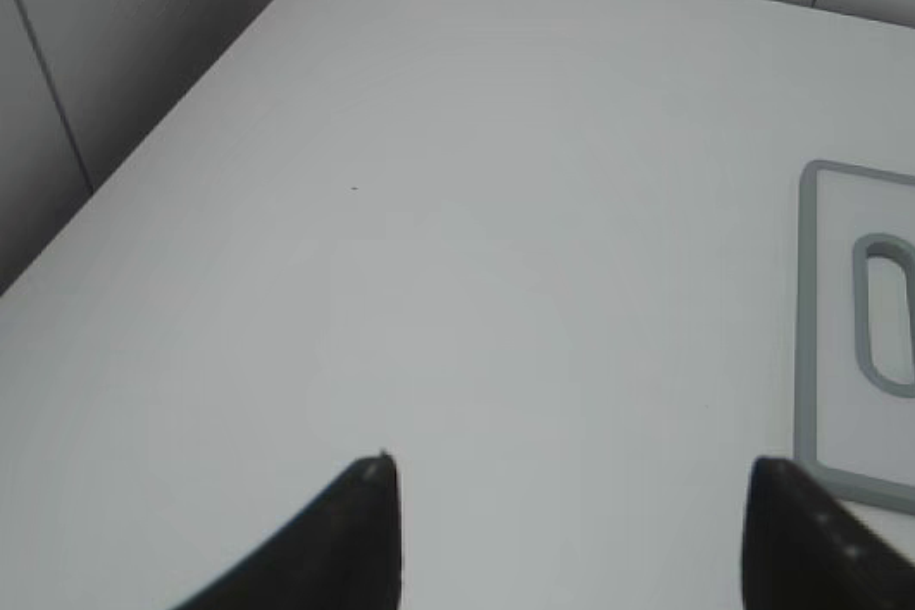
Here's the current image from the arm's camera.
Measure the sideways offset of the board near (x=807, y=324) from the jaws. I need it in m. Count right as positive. 0.127
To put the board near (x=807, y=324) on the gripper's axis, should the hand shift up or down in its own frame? down
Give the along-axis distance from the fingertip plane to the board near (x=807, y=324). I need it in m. 0.309
